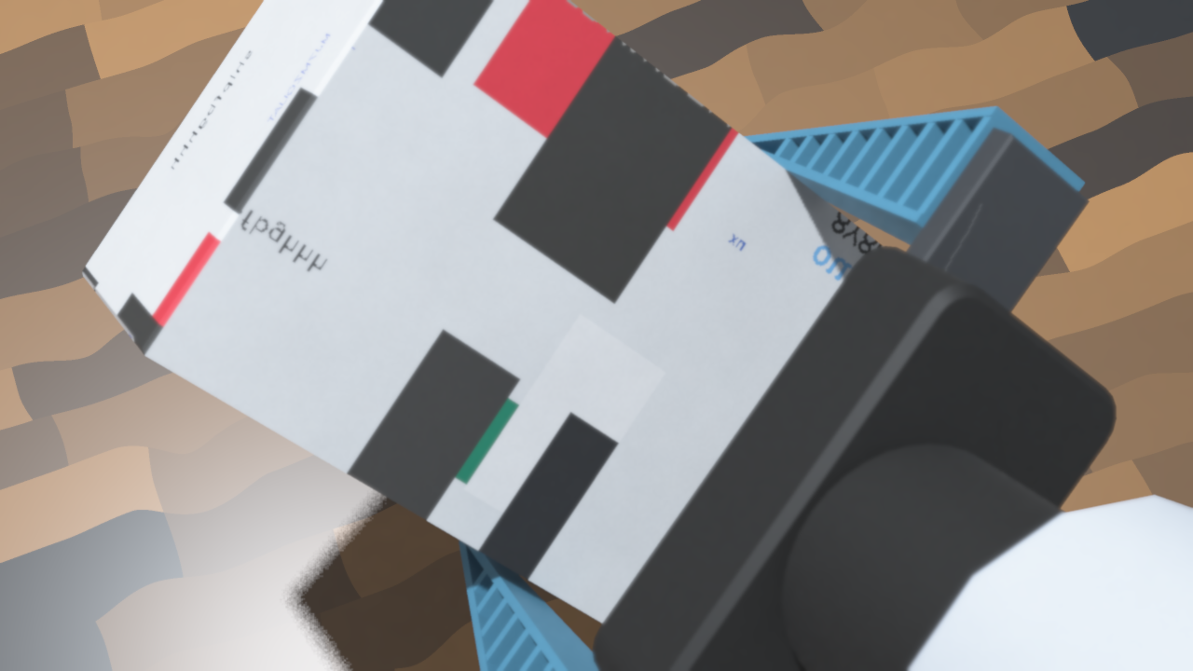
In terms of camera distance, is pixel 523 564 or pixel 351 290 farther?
pixel 523 564

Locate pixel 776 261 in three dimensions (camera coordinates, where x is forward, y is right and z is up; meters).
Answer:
(0.364, 0.033, 0.014)

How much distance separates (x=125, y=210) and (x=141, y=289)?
0.123ft

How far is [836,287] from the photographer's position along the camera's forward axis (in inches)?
14.59

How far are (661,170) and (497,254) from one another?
3.4cm

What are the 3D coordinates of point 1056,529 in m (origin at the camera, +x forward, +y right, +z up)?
(0.233, 0.055, -0.023)

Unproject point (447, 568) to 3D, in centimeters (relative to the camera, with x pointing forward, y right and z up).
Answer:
(50.2, -3.8, -6.0)

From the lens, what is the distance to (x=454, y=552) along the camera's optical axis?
503 mm

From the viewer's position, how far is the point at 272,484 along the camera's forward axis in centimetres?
51.0

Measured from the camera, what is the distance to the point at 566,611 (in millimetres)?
497

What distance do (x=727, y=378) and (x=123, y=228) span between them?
0.379 feet

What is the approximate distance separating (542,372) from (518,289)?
0.016 meters

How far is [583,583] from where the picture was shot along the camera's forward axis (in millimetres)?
364

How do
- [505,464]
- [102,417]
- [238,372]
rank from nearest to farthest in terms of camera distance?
[238,372]
[505,464]
[102,417]

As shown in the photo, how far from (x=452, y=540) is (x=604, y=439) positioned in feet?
0.508

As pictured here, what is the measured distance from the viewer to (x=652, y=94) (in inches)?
13.57

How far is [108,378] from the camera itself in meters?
0.521

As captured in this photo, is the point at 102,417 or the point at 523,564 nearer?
the point at 523,564

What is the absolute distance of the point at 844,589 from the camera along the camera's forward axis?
265 millimetres

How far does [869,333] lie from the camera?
0.942 feet

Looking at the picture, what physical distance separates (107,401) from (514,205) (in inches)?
8.55

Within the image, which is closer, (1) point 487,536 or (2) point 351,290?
(2) point 351,290

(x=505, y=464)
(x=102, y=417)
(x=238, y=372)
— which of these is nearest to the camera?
(x=238, y=372)
